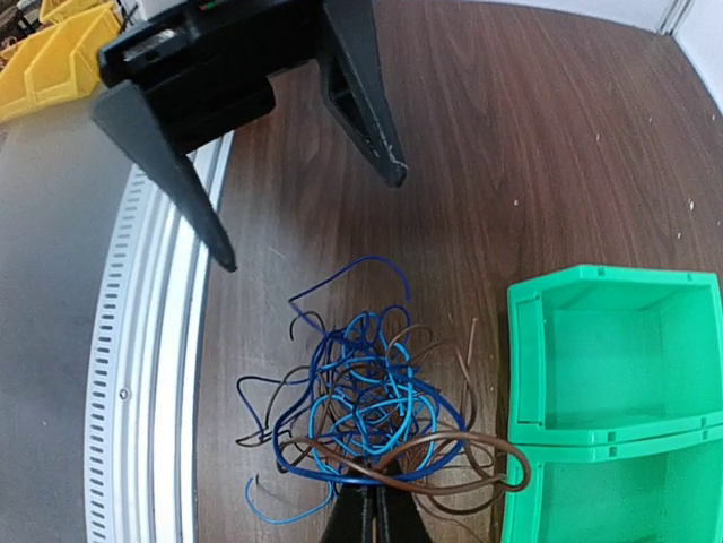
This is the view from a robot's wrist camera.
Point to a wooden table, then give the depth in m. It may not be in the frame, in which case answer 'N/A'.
508,136, 0.369 meters
